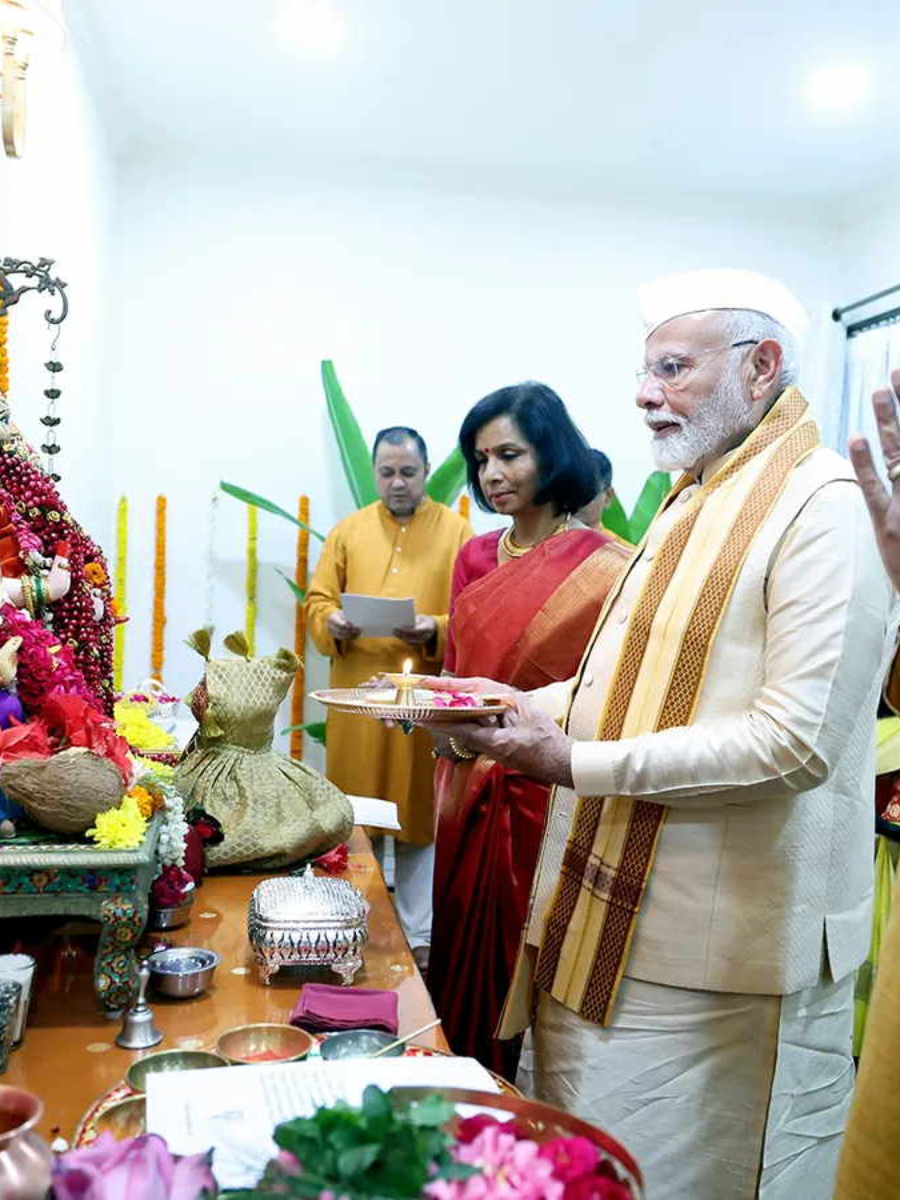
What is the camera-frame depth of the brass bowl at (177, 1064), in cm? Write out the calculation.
Opposite edges: (126, 1081), (216, 1053)
Physical span across the line of sight ≈ 10.2 cm
Span in pixels = √((216 − 126)² + (1081 − 1053)²) = 94 px
Focal length ≈ 1100 px
Distance = focal length × physical span ÷ span in pixels = 1100 × 10.2 ÷ 94 = 119.4 cm
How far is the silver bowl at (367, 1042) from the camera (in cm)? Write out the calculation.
Opposite edges: (319, 1048), (405, 1042)
Physical span across the line of sight ≈ 9.8 cm
Span in pixels = √((405 − 319)² + (1048 − 1042)²) = 86 px
Distance = focal length × physical span ÷ span in pixels = 1100 × 9.8 ÷ 86 = 125.3 cm
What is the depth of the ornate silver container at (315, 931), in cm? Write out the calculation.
Opposite edges: (247, 924), (367, 924)
Physical span across the line of sight ≈ 17.0 cm
Span in pixels = 367 − 247 = 120 px
Distance = focal length × physical span ÷ span in pixels = 1100 × 17.0 ÷ 120 = 155.8 cm
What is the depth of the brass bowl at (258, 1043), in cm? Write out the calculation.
Opposite edges: (215, 1045), (313, 1041)
Physical span across the line of sight ≈ 11.0 cm
Span in pixels = √((313 − 215)² + (1045 − 1041)²) = 98 px
Distance = focal length × physical span ÷ span in pixels = 1100 × 11.0 ÷ 98 = 123.5 cm
